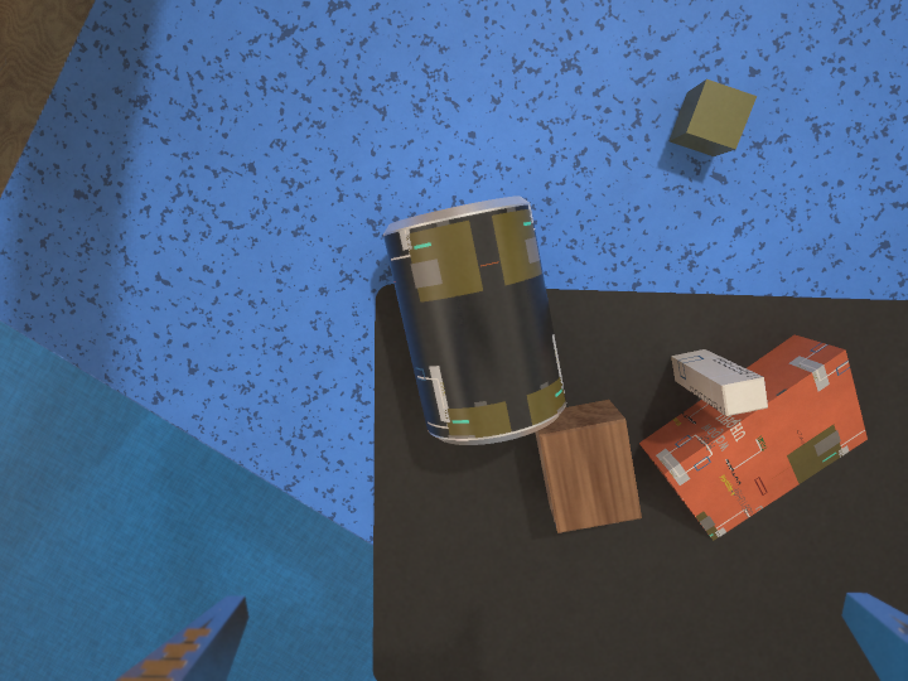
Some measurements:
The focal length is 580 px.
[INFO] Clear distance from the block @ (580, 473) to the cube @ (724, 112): 14.5 cm
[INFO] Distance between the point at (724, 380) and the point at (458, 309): 13.0 cm
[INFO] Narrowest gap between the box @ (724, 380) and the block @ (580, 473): 3.9 cm
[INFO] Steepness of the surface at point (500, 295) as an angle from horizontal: 20°
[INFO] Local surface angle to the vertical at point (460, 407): 66°
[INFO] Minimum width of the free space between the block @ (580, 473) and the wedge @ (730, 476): 1.3 cm
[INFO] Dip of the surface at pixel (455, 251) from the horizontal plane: 3°
